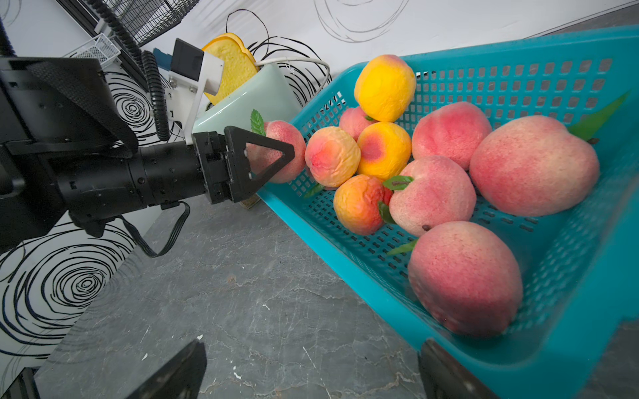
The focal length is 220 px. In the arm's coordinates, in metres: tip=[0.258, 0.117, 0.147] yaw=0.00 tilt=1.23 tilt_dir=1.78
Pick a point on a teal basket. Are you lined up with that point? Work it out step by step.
Teal basket: at (557, 76)
Spot straight below the gripper: (398, 366)
Error right in the image ~ 0.195 m
Error up in the image ~ 0.182 m
Image right, in the arm's axes = (cos(yaw), sin(yaw)) = (cos(0.00), sin(0.00)) = (1.000, 0.000)
Image up, in the arm's axes = (-sin(yaw), cos(yaw)) = (0.000, 1.000)
Move = error right * image right + error up * image up = 0.195 * (1.000, 0.000) + 0.182 * (0.000, 1.000) = (0.195, 0.182) m
Goal = tip + move = (0.258, 0.117) + (0.195, 0.182) = (0.453, 0.299) m
Distance to move = sqrt(0.195**2 + 0.182**2) = 0.267 m
Lined up (within 0.02 m)? 0.267 >= 0.02, so no
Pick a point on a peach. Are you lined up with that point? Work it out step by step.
Peach: at (533, 165)
Spot straight below the gripper: (398, 366)
Error right in the image ~ 0.141 m
Error up in the image ~ 0.108 m
Image right, in the arm's axes = (cos(yaw), sin(yaw)) = (cos(0.00), sin(0.00)) = (1.000, 0.000)
Image up, in the arm's axes = (-sin(yaw), cos(yaw)) = (0.000, 1.000)
Move = error right * image right + error up * image up = 0.141 * (1.000, 0.000) + 0.108 * (0.000, 1.000) = (0.141, 0.108) m
Goal = tip + move = (0.258, 0.117) + (0.141, 0.108) = (0.399, 0.225) m
Distance to move = sqrt(0.141**2 + 0.108**2) = 0.178 m
Lined up (within 0.02 m)? 0.178 >= 0.02, so no
